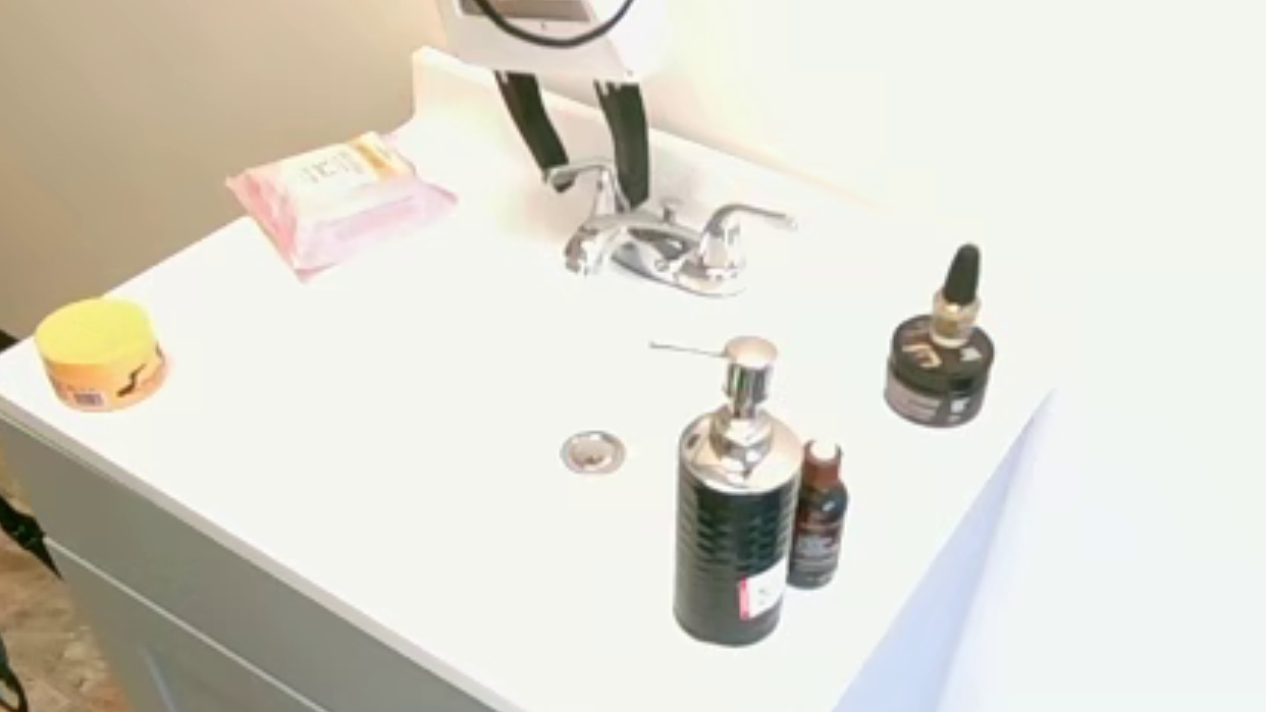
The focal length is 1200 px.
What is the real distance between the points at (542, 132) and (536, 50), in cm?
8.2
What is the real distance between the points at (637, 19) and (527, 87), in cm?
14.8
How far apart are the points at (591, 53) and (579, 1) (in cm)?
3.2
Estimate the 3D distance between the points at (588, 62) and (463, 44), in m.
0.136
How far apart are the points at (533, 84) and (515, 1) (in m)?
0.076
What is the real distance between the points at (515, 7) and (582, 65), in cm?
6.5
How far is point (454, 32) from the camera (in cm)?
84.9
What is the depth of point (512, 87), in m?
0.854
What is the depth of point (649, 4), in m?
0.733
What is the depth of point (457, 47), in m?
0.858
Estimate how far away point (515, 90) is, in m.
0.854
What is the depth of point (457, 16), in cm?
83.5
